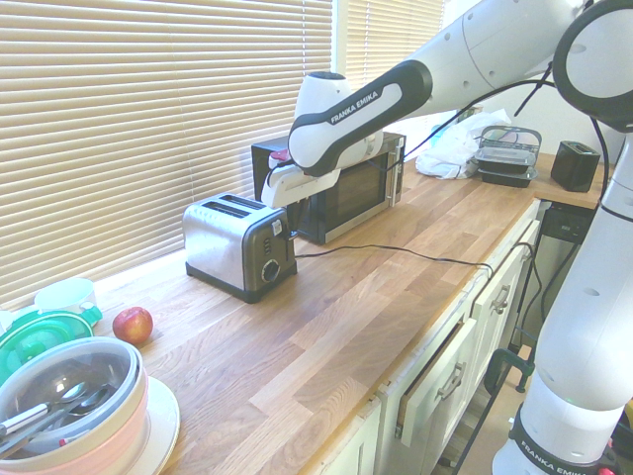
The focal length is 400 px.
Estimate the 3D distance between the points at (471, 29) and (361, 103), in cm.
15.5
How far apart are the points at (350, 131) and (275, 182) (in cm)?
22.4
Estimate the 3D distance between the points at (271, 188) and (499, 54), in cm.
43.6
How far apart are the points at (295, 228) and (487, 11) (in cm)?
55.5
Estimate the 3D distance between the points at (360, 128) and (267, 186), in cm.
26.3
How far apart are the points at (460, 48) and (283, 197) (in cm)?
41.2
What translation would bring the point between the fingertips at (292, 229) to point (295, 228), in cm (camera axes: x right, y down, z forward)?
0.8, -0.2, -1.5
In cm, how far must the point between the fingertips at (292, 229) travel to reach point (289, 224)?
1.9
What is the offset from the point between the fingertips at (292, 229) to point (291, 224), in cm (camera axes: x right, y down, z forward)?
-0.1, -1.1, -2.0
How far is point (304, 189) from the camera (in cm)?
82.1
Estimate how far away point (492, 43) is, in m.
0.455
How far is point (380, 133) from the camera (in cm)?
68.6
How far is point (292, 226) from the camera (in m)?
0.892
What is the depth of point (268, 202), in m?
0.773
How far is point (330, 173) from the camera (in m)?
0.865
